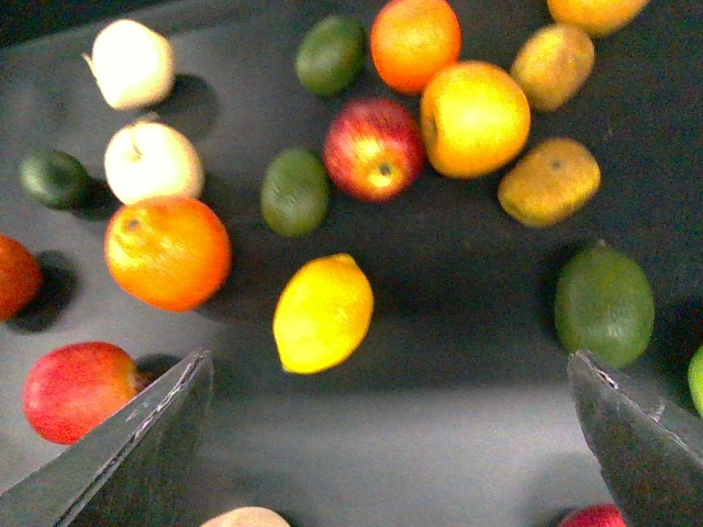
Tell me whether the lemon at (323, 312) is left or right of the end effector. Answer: left
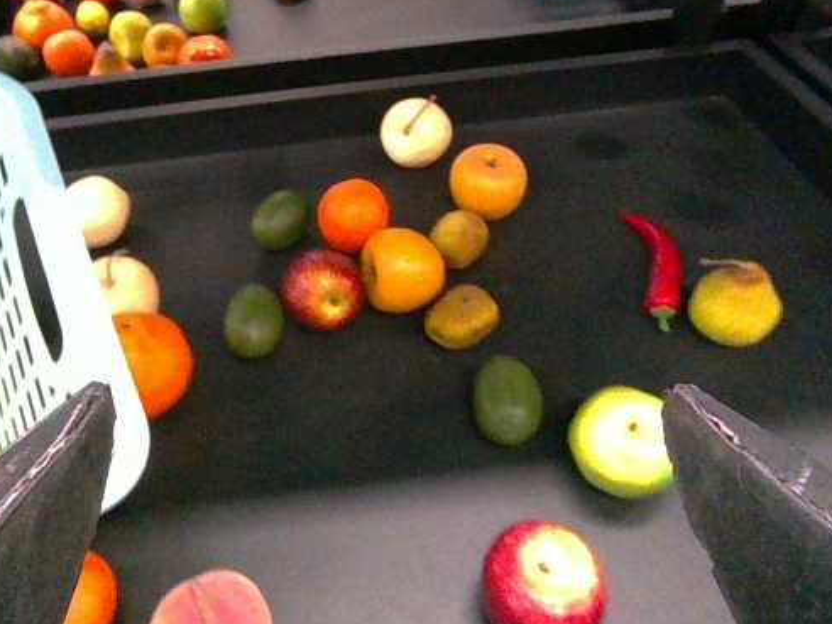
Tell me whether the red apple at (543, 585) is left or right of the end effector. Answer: right
